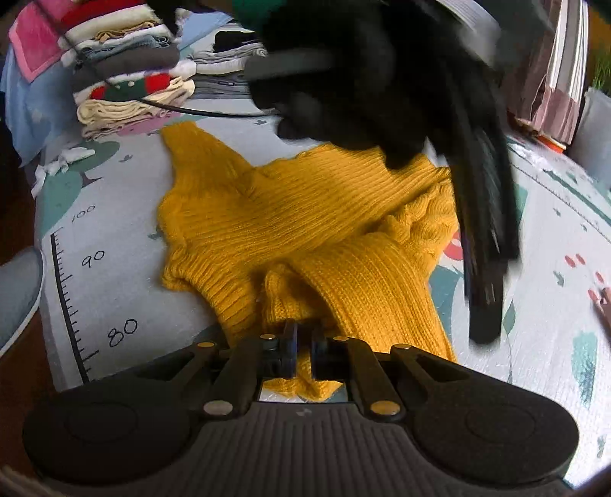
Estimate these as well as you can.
Given point (374, 85) and the play mat at pixel (115, 268), return the one farther from the camera. the play mat at pixel (115, 268)
Tell me how far it is between the play mat at pixel (115, 268) and point (461, 117). Measure in centimeters. 27.2 centimetres
how far is point (327, 93) from the yellow sweater at pixel (306, 214) in real life
Measure in centimeters. 13.9 centimetres
Point (165, 241) and point (461, 117): which of them is farther from the lens? point (165, 241)
depth from camera for the yellow sweater at pixel (306, 214)
Measure in centimeters. 26.0 centimetres
